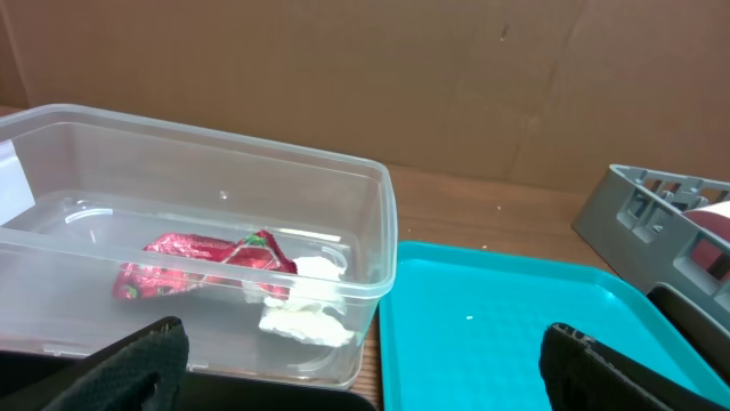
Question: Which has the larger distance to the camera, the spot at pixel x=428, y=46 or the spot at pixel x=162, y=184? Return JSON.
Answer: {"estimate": "spot at pixel x=428, y=46"}

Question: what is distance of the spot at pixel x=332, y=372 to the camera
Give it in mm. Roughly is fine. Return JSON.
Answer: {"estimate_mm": 269}

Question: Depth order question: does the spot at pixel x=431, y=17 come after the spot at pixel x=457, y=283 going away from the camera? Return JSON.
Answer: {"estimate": true}

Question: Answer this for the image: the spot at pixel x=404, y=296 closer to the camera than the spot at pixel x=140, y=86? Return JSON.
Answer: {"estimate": true}

